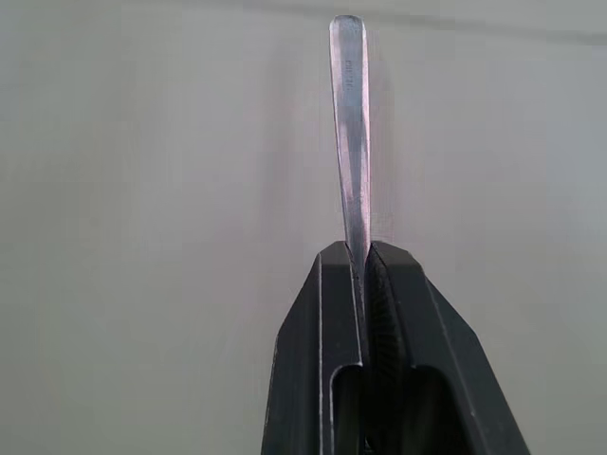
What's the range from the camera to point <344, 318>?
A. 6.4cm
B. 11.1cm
A. 6.4cm
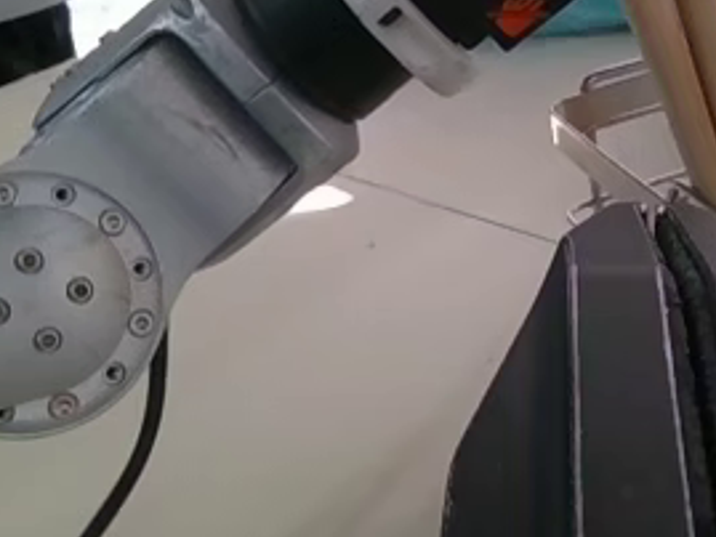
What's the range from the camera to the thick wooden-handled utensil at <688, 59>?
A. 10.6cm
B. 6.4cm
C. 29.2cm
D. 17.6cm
D. 17.6cm
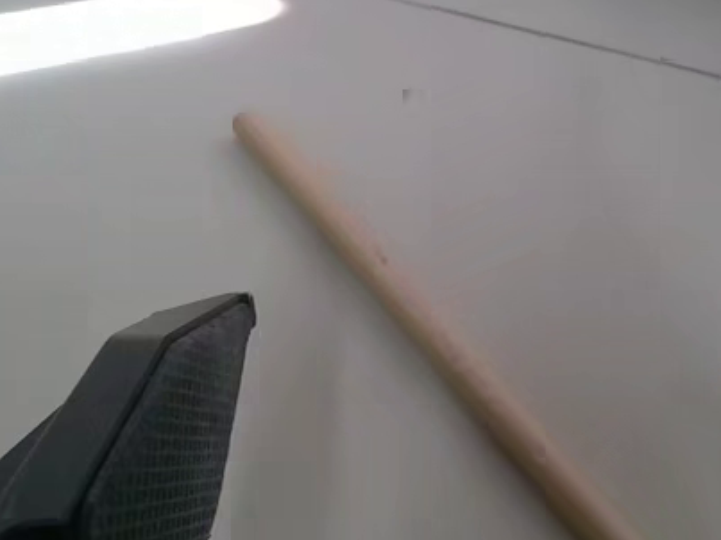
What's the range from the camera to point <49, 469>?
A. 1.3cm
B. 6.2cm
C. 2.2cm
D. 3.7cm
B. 6.2cm
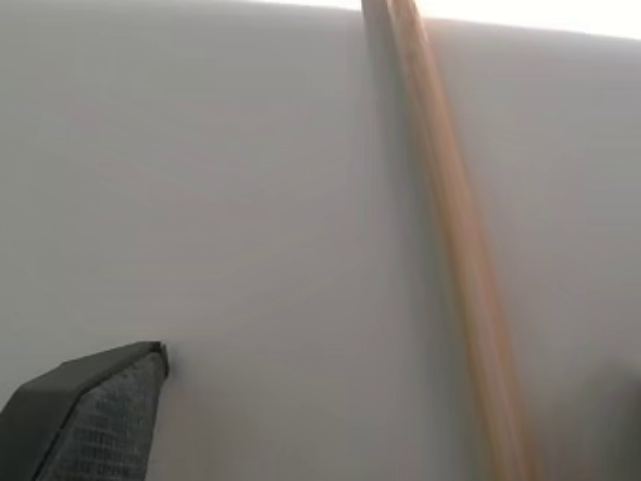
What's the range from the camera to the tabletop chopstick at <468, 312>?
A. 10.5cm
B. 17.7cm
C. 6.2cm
A. 10.5cm
